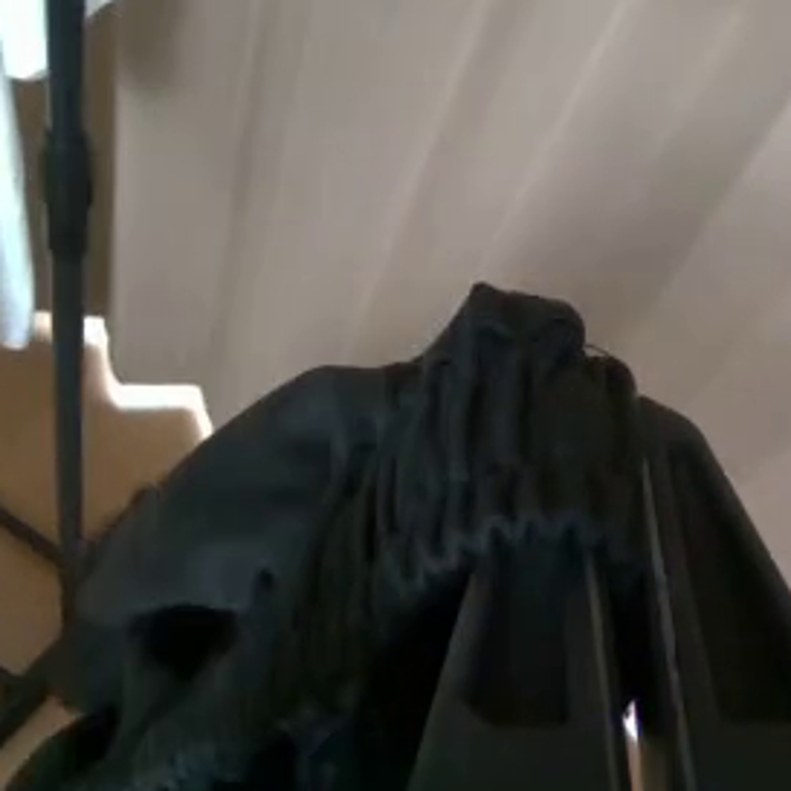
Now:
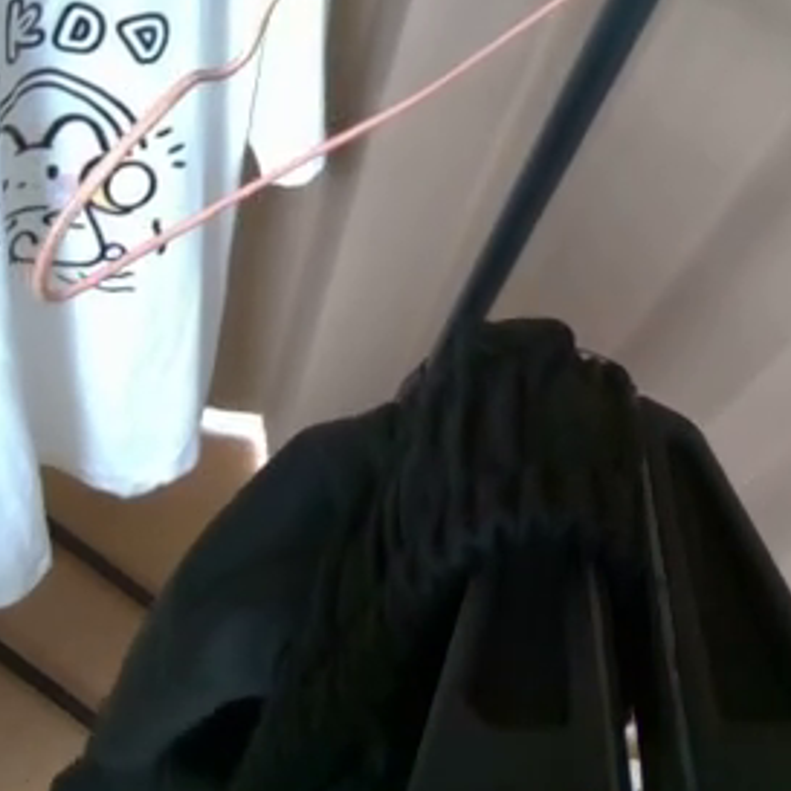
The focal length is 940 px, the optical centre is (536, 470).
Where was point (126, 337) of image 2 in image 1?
out of view
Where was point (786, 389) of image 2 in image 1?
[550, 224]
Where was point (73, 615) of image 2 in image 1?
out of view
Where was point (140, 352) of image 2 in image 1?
out of view
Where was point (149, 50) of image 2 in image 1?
out of view
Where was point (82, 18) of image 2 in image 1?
out of view
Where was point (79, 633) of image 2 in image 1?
out of view
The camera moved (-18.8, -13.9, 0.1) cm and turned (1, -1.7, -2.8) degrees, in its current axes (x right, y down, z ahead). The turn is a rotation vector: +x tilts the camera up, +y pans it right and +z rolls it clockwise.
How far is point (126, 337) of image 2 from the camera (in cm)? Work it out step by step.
Same point in image 1: out of view, so can't triangulate
Depth by eye ~ 76.8 cm
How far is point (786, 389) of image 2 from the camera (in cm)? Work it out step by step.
Same point in image 1: (550, 224)
Lens distortion: small
Corrected for the turn = (550, 224) rotated by (-1, 1.7, 2.8) degrees = (589, 243)
Parallax in x = 589 - 786 = -197 px
Pixels from centre = 589 - 536 = 53 px
Depth = (focal length * move right - pixels from centre * move ahead) / parallax = (940 * (-18.8) - 53 * 0.1) / (-197) = (-17672 - 5.3) / (-197) = -17677.3 / (-197) = 89.7 cm
